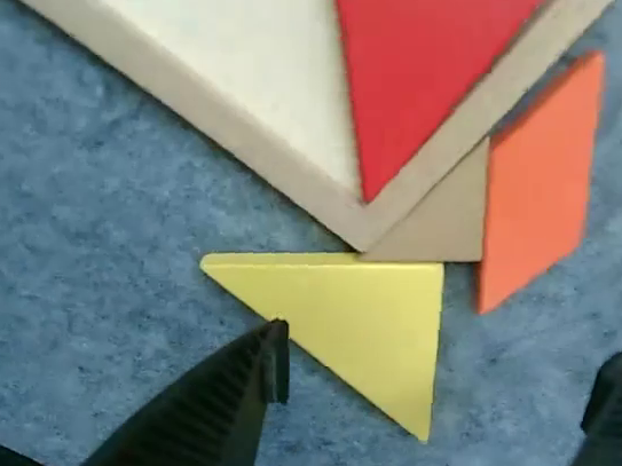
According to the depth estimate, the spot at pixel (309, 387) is 6.8 inches from the camera.
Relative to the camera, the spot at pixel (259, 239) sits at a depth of 6.0 inches.
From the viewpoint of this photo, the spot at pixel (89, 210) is 5.9 inches away.
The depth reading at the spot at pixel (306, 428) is 7.1 inches.
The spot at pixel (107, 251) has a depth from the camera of 6.1 inches.
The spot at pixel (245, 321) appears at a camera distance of 6.4 inches.
